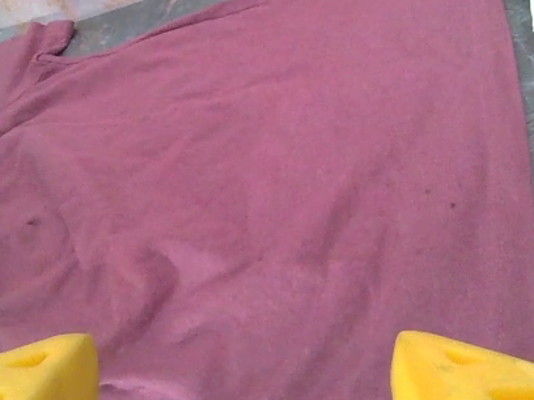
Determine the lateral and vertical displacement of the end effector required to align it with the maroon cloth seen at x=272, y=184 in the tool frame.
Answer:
Right 18 millimetres; down 78 millimetres.
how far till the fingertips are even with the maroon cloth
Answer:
About 211 millimetres.
